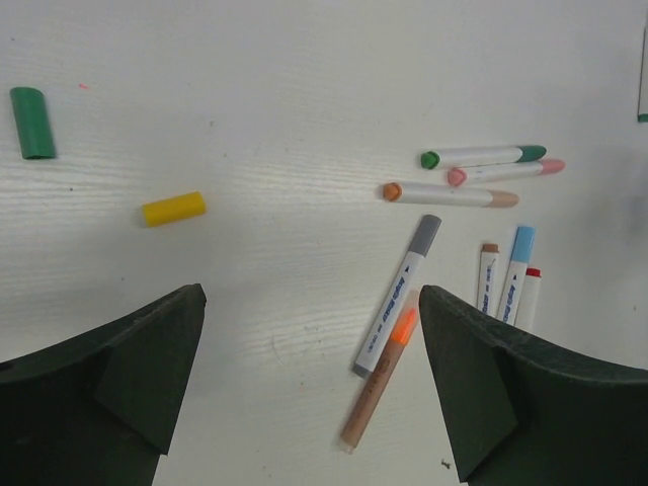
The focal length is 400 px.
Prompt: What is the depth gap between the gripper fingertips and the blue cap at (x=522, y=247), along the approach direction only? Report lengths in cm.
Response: Looks like 12.2 centimetres.

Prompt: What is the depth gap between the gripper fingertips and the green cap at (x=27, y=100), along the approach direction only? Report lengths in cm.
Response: Looks like 8.1 centimetres.

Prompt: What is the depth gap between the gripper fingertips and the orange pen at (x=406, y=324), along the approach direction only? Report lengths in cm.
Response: Looks like 5.1 centimetres.

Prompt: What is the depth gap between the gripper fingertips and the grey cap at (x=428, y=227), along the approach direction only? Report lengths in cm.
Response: Looks like 10.5 centimetres.

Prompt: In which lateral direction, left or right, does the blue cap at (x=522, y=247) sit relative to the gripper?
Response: Confirmed: right.

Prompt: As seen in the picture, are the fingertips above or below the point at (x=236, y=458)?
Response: In the picture, the fingertips are above the point at (x=236, y=458).

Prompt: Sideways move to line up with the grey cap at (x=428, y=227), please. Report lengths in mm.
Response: It comes to 78 millimetres right.

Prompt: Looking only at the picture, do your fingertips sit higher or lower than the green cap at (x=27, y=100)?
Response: The fingertips are lower in the picture.

